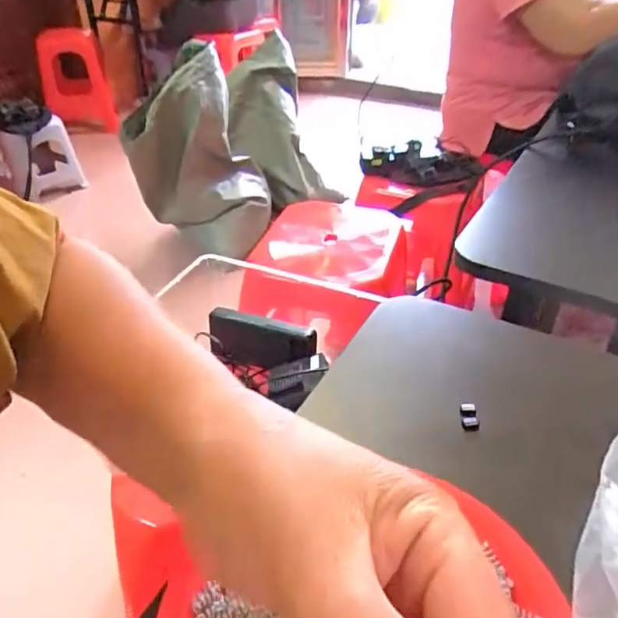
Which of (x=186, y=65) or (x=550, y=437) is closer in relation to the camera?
(x=550, y=437)

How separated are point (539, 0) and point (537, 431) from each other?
1.152 meters

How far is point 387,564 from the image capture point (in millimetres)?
142

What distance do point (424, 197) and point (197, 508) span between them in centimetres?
117.0

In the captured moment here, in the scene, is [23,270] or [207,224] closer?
[23,270]

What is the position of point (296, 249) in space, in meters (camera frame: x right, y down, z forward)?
(-0.024, -0.113, 1.035)

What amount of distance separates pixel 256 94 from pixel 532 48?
3.610ft

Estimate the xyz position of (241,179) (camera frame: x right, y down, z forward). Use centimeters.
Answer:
(-23.5, -44.7, 188.0)

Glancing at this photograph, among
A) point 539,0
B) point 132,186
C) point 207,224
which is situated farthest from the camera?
point 132,186

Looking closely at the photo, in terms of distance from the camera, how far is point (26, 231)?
0.254 meters

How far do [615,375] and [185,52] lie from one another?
1614mm

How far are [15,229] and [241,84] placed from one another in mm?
1990

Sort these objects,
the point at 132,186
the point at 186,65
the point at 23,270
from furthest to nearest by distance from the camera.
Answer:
the point at 132,186
the point at 186,65
the point at 23,270

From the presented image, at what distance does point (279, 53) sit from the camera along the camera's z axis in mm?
2080

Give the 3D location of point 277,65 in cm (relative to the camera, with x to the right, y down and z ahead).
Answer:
(-12.3, -93.7, 209.8)

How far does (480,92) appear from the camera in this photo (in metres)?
1.434

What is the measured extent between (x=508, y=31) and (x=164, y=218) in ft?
4.195

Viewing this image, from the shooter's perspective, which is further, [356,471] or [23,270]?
[23,270]

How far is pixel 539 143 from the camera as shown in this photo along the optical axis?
69.9 cm

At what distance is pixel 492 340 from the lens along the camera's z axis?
1.354ft

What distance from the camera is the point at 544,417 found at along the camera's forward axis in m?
0.408

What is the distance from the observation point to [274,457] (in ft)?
0.501

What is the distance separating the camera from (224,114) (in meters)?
1.746
